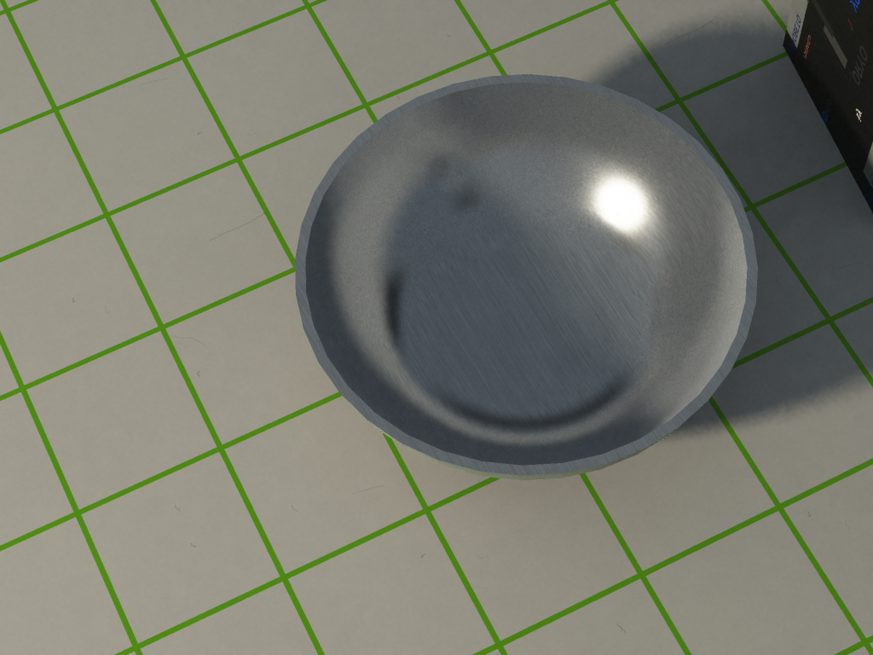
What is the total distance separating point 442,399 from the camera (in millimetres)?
558

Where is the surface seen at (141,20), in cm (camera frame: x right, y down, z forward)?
(-9.9, -10.3, 63.3)

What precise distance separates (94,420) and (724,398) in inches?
7.44

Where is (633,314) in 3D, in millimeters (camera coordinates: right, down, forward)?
(60, -4, 570)

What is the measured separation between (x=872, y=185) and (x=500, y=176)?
11.5cm

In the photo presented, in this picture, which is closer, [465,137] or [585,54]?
[465,137]

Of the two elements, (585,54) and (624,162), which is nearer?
(624,162)

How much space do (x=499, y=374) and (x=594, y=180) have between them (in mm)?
69

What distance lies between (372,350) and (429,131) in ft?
0.229

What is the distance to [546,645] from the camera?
52.6 cm

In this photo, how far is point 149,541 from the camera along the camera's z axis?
54.4 cm

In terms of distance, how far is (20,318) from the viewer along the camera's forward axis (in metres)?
0.580

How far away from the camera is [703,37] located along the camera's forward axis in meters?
0.624

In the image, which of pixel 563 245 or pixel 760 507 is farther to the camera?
pixel 563 245

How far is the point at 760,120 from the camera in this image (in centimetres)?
60.8

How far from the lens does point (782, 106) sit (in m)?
0.610

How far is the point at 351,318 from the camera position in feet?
1.824
